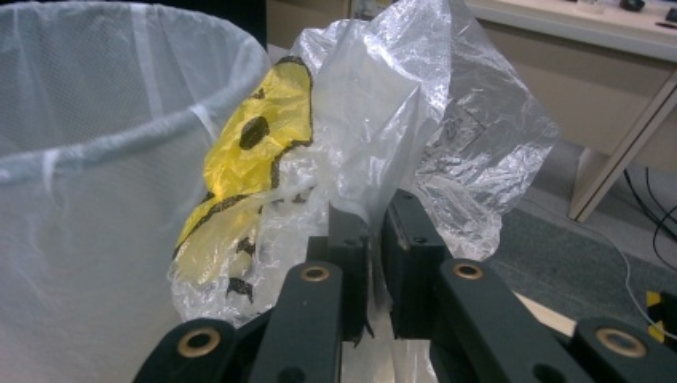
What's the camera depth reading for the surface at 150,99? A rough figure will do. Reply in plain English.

Roughly 12 in.

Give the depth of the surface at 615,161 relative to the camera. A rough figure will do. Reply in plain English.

Around 49 in.

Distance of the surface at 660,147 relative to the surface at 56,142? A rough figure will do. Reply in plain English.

Roughly 63 in in a straight line.

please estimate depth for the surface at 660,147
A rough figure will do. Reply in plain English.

About 46 in.

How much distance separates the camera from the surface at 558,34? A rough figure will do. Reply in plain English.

That's 45 in.

